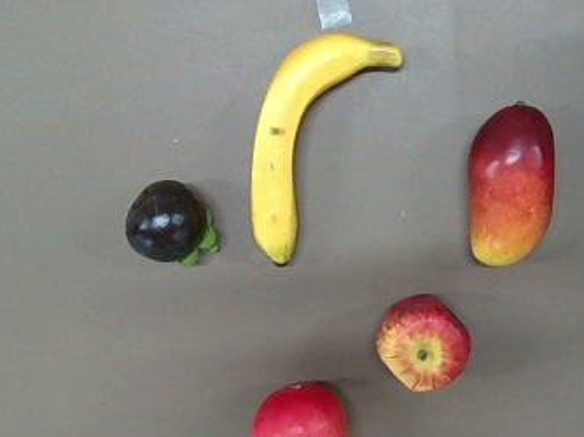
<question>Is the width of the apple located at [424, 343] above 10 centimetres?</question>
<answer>No.</answer>
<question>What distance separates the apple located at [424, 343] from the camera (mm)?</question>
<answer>500 millimetres.</answer>
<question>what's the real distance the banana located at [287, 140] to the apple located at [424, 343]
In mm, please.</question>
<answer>181 millimetres.</answer>
